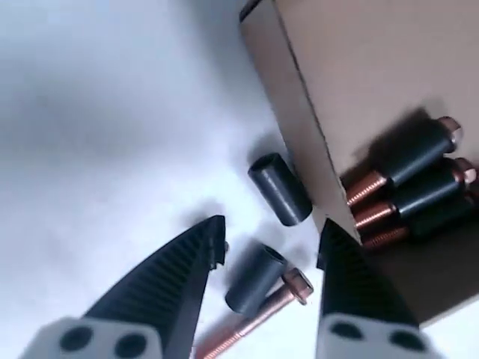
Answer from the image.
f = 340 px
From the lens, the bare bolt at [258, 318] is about 17.7 centimetres away.
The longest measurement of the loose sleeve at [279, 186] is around 3.7 centimetres.
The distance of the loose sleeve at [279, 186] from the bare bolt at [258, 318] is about 7.3 centimetres.
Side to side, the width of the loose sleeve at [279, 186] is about 1.8 centimetres.
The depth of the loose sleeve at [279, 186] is 15.6 centimetres.
